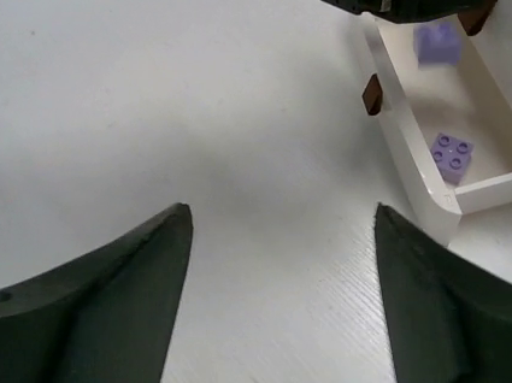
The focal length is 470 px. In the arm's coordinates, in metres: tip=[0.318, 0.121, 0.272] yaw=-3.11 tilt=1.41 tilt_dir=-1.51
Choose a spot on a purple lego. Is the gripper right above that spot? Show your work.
Purple lego: at (437, 39)
Where the gripper would land: (336, 345)
Offset right in the picture ≈ 0.093 m
Offset up in the picture ≈ 0.214 m
Picture right, in the arm's axes = (cos(yaw), sin(yaw)) = (cos(-3.11), sin(-3.11)) = (-1.000, -0.032)
Picture up, in the arm's axes = (-sin(yaw), cos(yaw)) = (0.032, -1.000)
Move = offset right × picture right + offset up × picture up = 0.093 × (-1.000, -0.032) + 0.214 × (0.032, -1.000) = (-0.086, -0.217) m
New position = tip + move = (0.318, 0.121) + (-0.086, -0.217) = (0.232, -0.096) m
Length of the move = √((-0.086)² + (-0.217)²) = 0.233 m
Lined up (within 0.02 m)? 0.233 ≥ 0.02, so no
